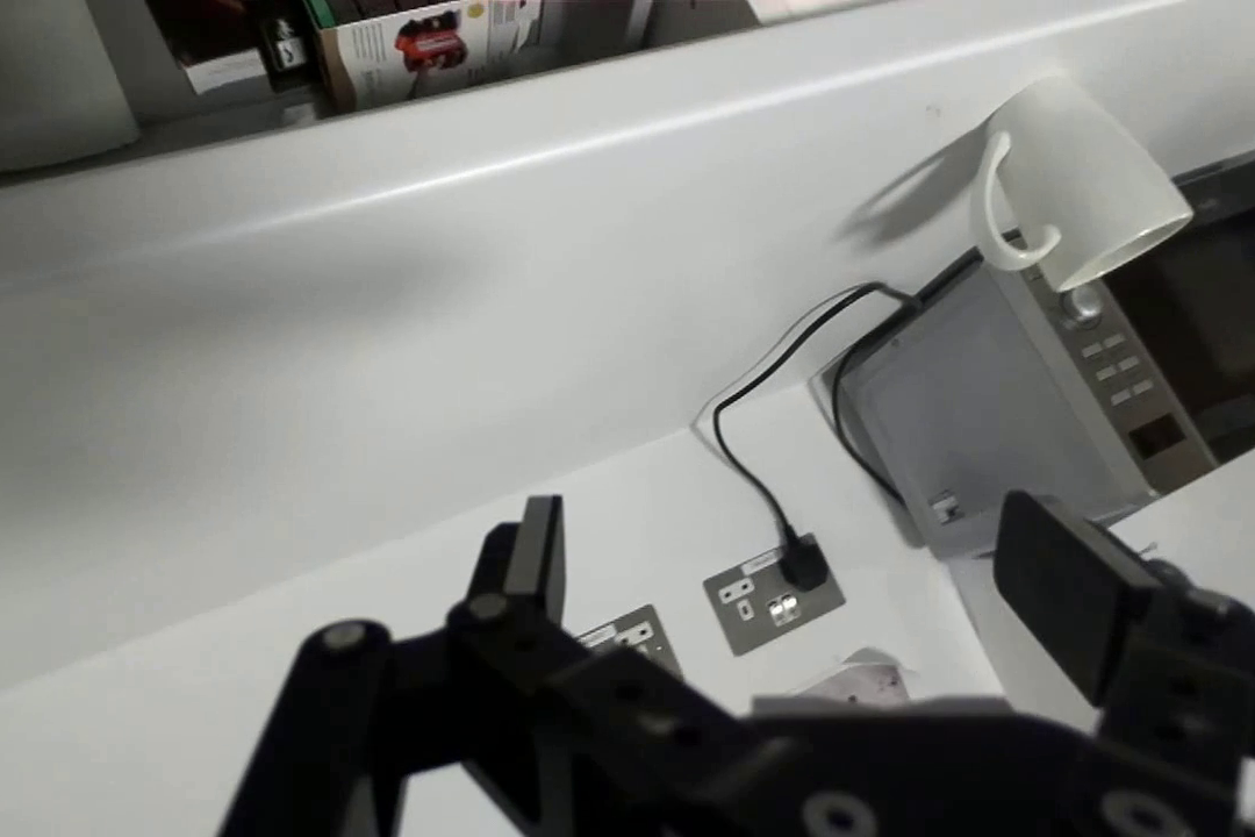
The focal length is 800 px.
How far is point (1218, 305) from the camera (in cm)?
72.2
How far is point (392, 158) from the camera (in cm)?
28.6
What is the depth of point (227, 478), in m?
0.458
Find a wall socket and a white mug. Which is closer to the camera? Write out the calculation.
Wall socket: at (773, 592), depth: about 86.6 cm
White mug: at (1087, 192), depth: about 41.0 cm
Comparison: 41.0 < 86.6
Closer to the camera: white mug
